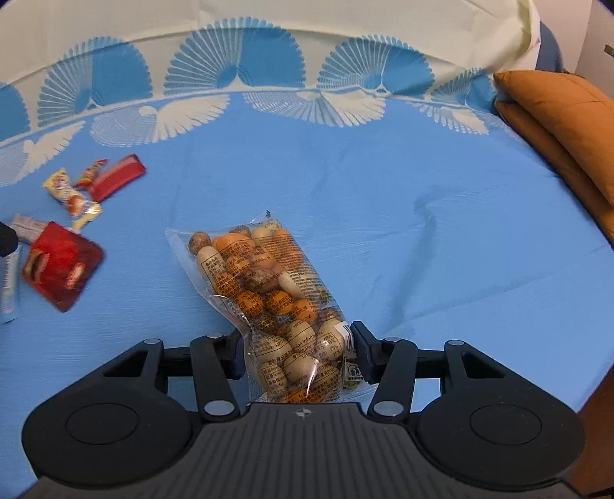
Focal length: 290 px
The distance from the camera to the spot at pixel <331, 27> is 41 centimetres.
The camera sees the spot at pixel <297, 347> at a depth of 12 centimetres.
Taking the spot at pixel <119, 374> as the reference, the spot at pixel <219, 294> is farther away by 6 centimetres.
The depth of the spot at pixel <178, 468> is 4 centimetres.
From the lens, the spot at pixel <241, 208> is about 28 centimetres away.
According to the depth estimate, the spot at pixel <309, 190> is 30 centimetres from the camera.
